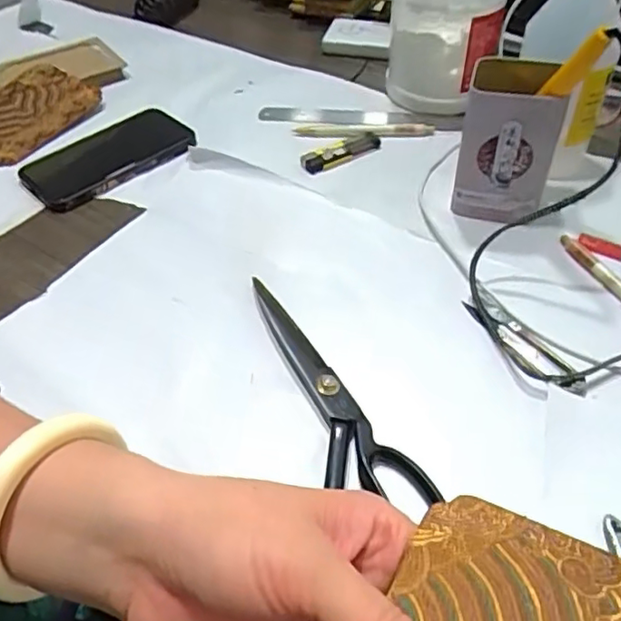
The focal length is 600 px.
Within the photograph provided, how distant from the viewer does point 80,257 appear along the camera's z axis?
509 millimetres

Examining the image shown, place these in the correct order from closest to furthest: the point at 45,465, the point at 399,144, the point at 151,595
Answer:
the point at 151,595
the point at 45,465
the point at 399,144

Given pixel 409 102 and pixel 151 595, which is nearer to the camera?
pixel 151 595

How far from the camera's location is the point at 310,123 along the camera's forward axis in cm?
64.6

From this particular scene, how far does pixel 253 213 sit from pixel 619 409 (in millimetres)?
326

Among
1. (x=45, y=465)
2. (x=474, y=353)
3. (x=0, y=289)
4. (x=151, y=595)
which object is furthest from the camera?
(x=0, y=289)

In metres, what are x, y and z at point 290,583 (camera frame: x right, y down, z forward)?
(-0.006, 0.082, 0.180)

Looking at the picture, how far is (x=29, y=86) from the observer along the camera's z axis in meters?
0.66

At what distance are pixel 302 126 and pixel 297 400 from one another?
35.6 cm

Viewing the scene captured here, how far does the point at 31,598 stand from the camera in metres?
0.26

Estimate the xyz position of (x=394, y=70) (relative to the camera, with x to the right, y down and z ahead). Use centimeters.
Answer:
(10.2, -29.2, 72.5)

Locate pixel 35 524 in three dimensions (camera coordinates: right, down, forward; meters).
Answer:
(-0.108, 0.084, 0.234)

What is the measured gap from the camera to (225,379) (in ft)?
1.42

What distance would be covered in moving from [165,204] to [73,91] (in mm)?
223

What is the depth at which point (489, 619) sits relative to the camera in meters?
0.19

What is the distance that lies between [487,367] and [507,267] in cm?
10.1

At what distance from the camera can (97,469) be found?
239 mm

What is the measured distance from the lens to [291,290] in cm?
48.8

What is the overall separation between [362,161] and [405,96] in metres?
0.12

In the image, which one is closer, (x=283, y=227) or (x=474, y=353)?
(x=474, y=353)

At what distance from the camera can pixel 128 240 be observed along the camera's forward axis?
0.53 metres

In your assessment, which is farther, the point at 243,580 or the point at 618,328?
the point at 618,328

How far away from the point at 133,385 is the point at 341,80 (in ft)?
1.46
